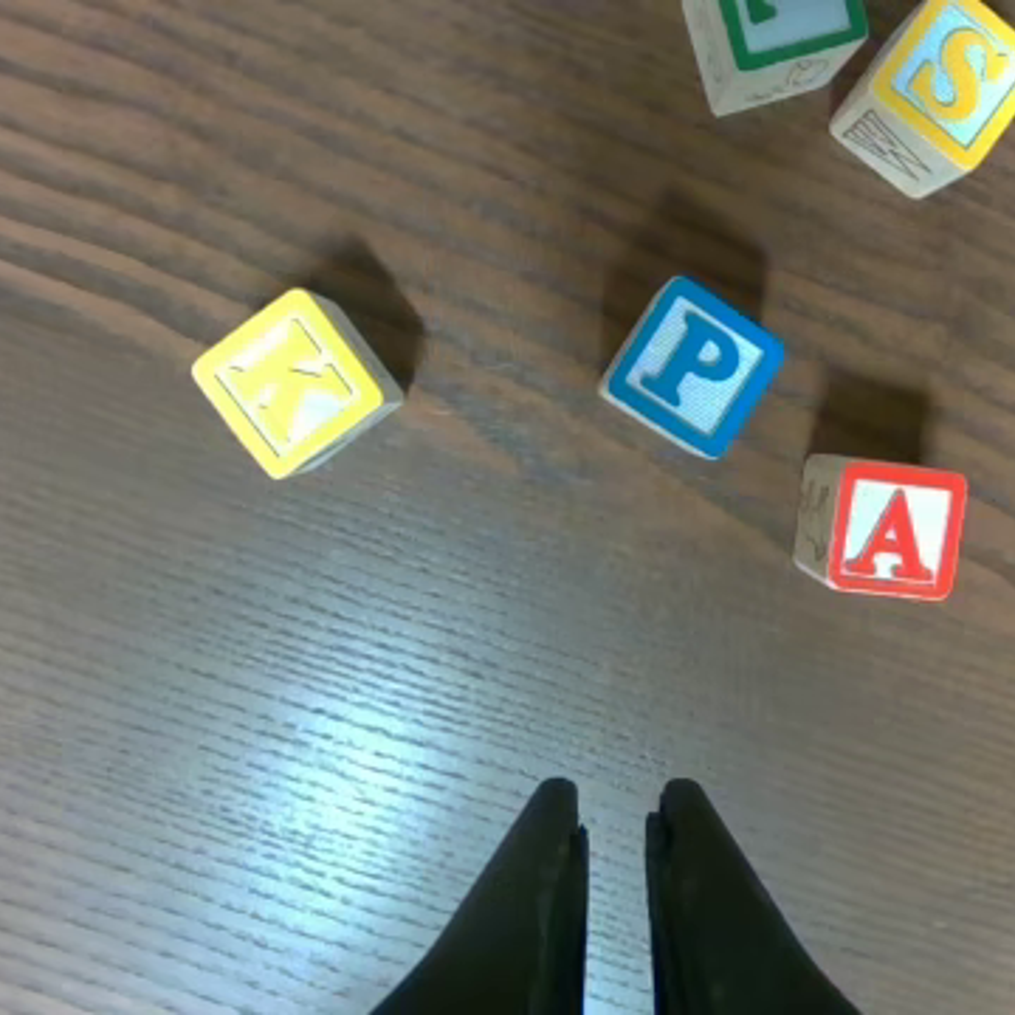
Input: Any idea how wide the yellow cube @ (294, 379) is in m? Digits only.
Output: 0.033
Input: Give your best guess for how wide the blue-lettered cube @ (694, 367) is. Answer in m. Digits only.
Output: 0.031
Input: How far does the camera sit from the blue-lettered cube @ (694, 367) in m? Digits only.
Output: 0.198
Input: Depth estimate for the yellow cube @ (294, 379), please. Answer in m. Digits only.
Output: 0.193
